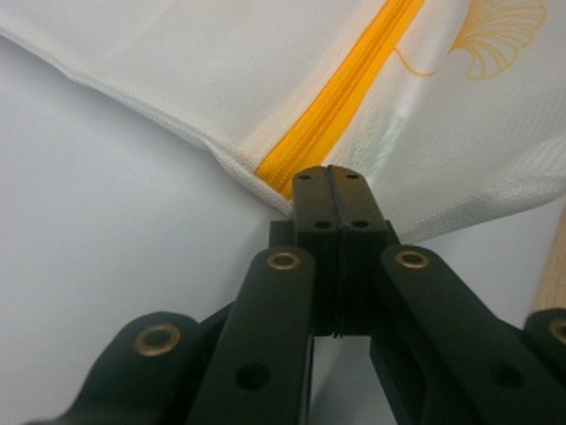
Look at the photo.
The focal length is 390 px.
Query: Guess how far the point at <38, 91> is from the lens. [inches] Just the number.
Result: 5.3
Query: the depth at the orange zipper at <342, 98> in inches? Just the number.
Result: 5.2
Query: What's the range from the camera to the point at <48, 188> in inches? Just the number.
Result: 4.6
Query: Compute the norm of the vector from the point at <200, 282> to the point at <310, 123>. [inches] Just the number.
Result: 2.4
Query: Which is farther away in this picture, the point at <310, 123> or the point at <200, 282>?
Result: point at <310, 123>
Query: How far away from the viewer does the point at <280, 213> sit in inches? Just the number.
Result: 4.4
